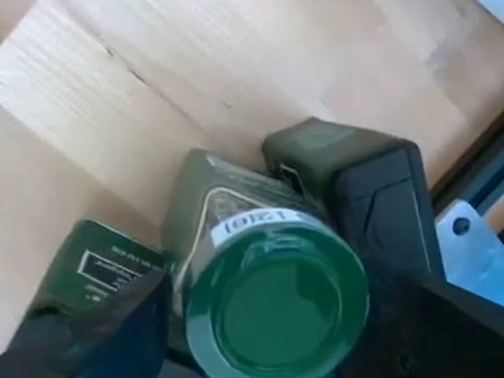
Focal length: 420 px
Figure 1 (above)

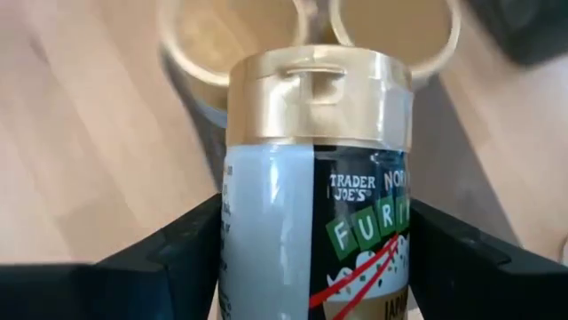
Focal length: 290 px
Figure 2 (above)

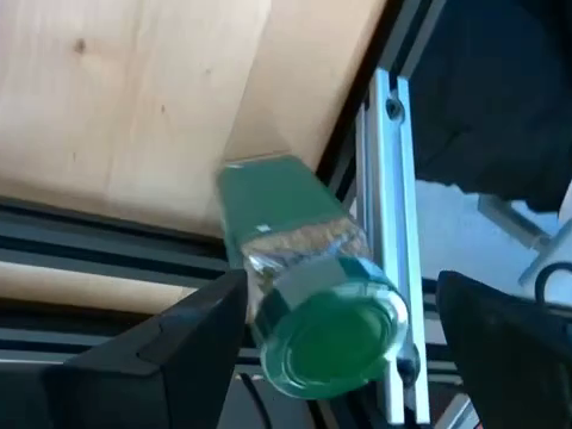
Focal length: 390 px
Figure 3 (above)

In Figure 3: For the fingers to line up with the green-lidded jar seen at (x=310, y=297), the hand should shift 0.6 centimeters to the left.
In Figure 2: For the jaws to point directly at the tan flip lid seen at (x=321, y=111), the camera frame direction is up.
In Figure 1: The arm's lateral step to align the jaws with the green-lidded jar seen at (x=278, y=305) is 0.4 centimeters to the left.
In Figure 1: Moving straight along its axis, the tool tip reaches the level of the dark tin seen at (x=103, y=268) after 4.6 centimeters.
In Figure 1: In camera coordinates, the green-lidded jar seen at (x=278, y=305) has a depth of 9.4 centimeters.
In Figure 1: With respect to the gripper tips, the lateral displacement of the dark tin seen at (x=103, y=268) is 6.6 centimeters to the left.
